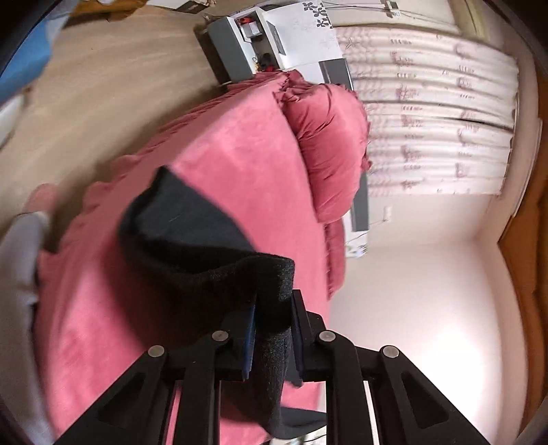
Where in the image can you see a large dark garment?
(192,239)

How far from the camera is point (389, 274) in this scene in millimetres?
2429

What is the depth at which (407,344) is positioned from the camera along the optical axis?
5.788ft

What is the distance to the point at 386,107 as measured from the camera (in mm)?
1301

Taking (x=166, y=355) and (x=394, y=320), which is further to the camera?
(x=394, y=320)

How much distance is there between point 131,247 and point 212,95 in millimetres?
1280

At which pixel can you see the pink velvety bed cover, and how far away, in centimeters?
(219,164), 38.4 centimeters

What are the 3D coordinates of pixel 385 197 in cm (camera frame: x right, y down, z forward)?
(129.5, -44.3, 208.6)

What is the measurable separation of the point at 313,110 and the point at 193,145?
0.679m

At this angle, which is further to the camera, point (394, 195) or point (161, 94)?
point (394, 195)

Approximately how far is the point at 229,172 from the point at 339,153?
29.86 inches

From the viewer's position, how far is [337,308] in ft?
7.998

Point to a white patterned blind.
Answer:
[438,113]

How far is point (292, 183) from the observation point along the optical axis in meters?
0.816

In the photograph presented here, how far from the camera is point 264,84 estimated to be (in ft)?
2.425

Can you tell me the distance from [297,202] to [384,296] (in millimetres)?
2131

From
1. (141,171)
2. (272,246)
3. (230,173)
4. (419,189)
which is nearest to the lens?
(141,171)

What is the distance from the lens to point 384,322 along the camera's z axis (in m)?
2.067

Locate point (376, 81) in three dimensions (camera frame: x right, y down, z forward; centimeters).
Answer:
(82.8, -122.4, 115.5)

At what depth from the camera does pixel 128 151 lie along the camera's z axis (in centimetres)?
60.5
